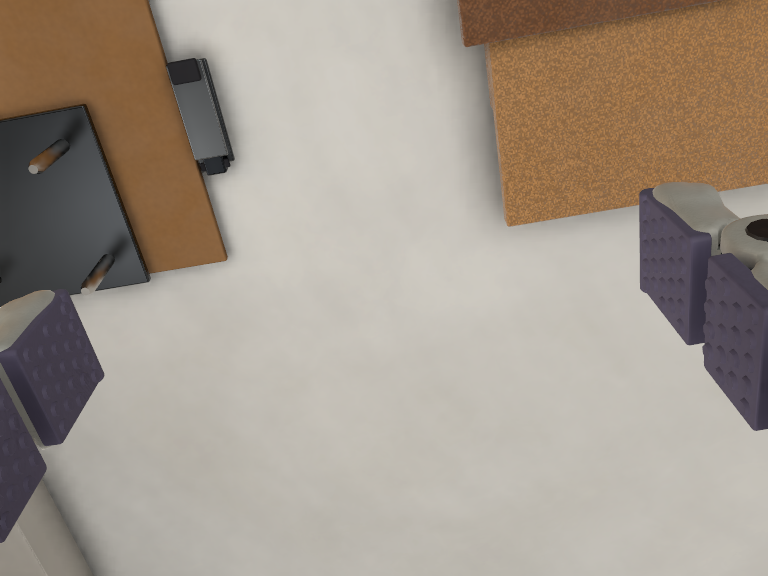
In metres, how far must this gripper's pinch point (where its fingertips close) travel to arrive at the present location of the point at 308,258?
0.54

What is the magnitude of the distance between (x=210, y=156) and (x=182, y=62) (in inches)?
3.20

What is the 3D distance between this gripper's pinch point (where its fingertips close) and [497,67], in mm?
463

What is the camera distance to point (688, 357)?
0.75 meters

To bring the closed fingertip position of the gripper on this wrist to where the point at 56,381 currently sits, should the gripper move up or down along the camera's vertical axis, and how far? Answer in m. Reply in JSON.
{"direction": "down", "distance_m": 0.018}

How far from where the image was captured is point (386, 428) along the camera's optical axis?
0.79m

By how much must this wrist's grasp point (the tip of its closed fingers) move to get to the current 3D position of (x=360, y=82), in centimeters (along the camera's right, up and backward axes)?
(-1.4, 17.4, -46.0)

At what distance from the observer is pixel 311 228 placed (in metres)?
0.67

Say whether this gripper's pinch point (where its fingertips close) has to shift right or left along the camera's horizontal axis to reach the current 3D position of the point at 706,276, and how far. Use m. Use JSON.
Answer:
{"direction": "right", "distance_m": 0.061}

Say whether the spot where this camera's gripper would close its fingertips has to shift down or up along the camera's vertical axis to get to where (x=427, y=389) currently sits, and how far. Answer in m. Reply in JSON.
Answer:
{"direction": "down", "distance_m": 0.108}

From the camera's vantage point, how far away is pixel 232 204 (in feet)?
2.17

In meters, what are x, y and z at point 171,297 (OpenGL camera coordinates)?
(-0.209, -0.009, -0.705)

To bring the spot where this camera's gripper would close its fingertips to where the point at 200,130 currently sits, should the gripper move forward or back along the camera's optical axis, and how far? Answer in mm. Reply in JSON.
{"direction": "forward", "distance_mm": 460}

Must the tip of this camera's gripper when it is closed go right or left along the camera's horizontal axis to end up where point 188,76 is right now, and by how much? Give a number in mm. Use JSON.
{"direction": "left", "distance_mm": 153}

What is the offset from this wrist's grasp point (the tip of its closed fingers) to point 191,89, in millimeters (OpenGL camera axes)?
(-153, 164, -444)

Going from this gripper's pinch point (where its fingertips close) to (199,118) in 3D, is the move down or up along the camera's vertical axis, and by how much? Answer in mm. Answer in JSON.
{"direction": "up", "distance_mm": 142}

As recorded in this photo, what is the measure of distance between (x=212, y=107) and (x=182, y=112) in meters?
0.03

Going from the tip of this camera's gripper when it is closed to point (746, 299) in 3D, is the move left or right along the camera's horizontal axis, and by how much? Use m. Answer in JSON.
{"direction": "right", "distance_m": 0.058}

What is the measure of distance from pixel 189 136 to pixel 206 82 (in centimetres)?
4.9

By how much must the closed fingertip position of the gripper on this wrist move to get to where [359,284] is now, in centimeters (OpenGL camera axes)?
(-1.8, 0.3, -55.2)
